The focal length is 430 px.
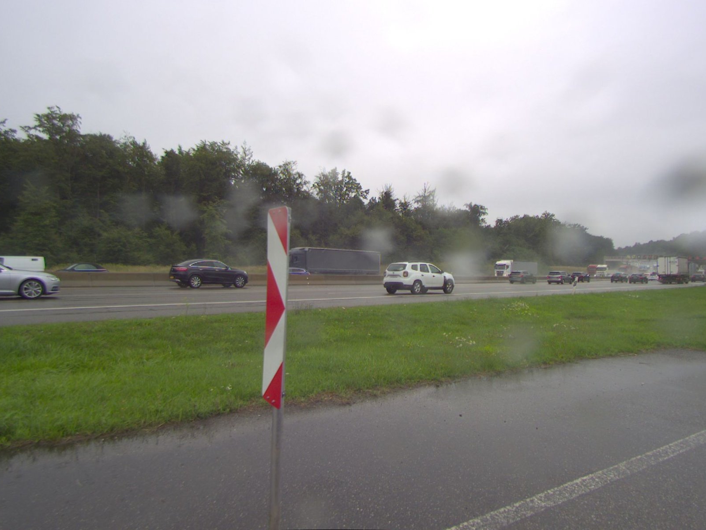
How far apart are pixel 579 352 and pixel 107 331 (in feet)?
26.5

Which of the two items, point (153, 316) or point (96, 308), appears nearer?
point (153, 316)

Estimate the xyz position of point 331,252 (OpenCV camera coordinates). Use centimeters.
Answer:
(-289, -151, 5688)

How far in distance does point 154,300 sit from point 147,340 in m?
5.75

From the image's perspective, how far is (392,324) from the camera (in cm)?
1038

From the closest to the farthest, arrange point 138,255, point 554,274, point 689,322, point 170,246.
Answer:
point 689,322
point 554,274
point 138,255
point 170,246

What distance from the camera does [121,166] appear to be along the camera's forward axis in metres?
75.7

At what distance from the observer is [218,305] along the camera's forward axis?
11.1 meters

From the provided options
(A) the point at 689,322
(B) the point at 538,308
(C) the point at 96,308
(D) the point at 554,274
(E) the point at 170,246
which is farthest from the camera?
(E) the point at 170,246

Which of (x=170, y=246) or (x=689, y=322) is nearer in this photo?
(x=689, y=322)

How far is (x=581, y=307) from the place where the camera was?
17.0 m

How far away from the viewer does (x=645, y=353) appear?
26.1ft

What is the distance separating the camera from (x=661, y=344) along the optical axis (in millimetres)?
8616

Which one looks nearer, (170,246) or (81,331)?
(81,331)

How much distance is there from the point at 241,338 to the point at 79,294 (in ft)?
33.1

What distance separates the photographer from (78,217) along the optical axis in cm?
6507

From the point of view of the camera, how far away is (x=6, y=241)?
5756 centimetres

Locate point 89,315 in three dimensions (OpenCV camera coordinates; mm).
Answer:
(-5336, 974, 8609)

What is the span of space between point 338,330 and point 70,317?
5100 mm

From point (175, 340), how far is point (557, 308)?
13571mm

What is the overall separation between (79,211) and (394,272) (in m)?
62.6

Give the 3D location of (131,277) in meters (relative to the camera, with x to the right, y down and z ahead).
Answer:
(-13.47, 0.72, 25.99)

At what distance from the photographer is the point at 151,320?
815 centimetres
